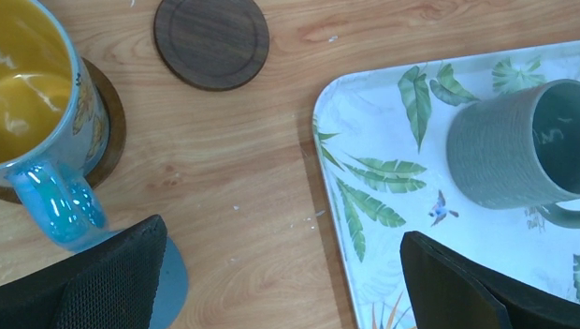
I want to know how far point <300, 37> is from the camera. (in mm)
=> roughly 348 mm
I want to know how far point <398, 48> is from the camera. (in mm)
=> roughly 378 mm
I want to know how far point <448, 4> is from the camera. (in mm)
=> roughly 403 mm
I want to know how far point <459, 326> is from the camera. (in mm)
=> roughly 97 mm
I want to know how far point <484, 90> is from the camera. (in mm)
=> roughly 395 mm
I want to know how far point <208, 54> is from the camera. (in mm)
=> roughly 315 mm
